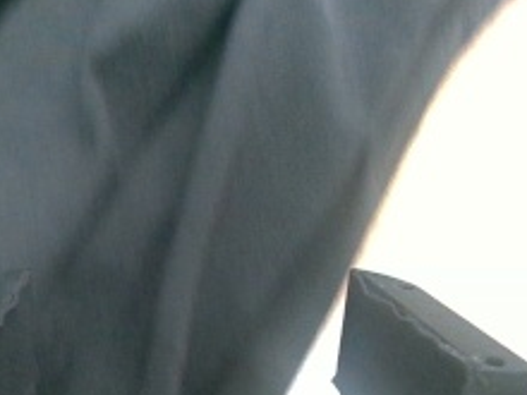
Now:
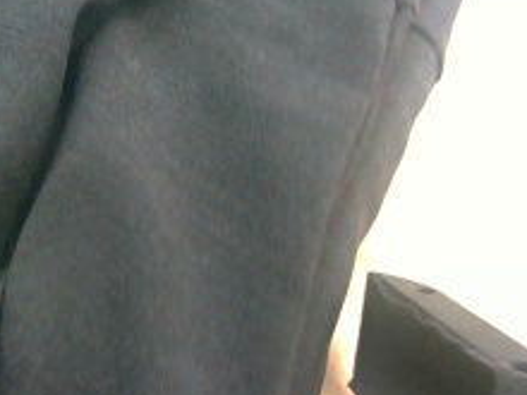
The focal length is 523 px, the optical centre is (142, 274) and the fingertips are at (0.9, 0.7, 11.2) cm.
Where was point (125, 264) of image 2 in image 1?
[386, 57]
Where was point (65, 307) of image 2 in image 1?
[370, 72]
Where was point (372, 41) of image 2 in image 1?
out of view
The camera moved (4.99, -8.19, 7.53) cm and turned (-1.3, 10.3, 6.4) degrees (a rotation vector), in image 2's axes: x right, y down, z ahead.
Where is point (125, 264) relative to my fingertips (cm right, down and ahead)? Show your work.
In image 1: (386, 57)
Lens distortion: small
Without the rotation = (386, 57) rotated by (1.3, -10.3, -6.4) degrees = (257, 37)
Disparity in y = 37 - 264 = -227 px
Pixels from centre = 37 - 274 = -237 px
Depth = (focal length * move down - pixels from centre * move ahead) / disparity = (523 * (-8.19) - (-237) * 7.53) / (-227) = (-4283.37 - (-1784.61)) / (-227) = -2498.76 / (-227) = 11.0 cm
Right of the camera = (x - centre x) * depth / focal length = (125 - 142) * 11.0 / 523 = -0.4 cm
Down from the camera = (y - centre y) * depth / focal length = (264 - 274) * 11.0 / 523 = -0.2 cm
From the fingertips = (right, down, depth) - fingertips = (-0.4, -0.2, 11.0) - (0.9, 0.7, 11.2) = (-1.3, -0.9, -0.2) cm
Would the fingertips close on that exact spot? yes
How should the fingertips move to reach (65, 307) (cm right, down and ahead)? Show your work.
In image 1: (370, 72)
Lens distortion: small
Without the rotation = (370, 72) rotated by (1.3, -10.3, -6.4) degrees = (244, 52)
Disparity in y = 52 - 307 = -255 px
Pixels from centre = 52 - 274 = -222 px
Depth = (focal length * move down - pixels from centre * move ahead) / disparity = (523 * (-8.19) - (-222) * 7.53) / (-255) = (-4283.37 - (-1671.66)) / (-255) = -2611.71 / (-255) = 10.2 cm
Right of the camera = (x - centre x) * depth / focal length = (65 - 142) * 10.2 / 523 = -1.5 cm
Down from the camera = (y - centre y) * depth / focal length = (307 - 274) * 10.2 / 523 = 0.6 cm
From the fingertips = (right, down, depth) - fingertips = (-1.5, 0.6, 10.2) - (0.9, 0.7, 11.2) = (-2.4, -0.1, -1.0) cm
Would the fingertips close on that exact spot? maybe
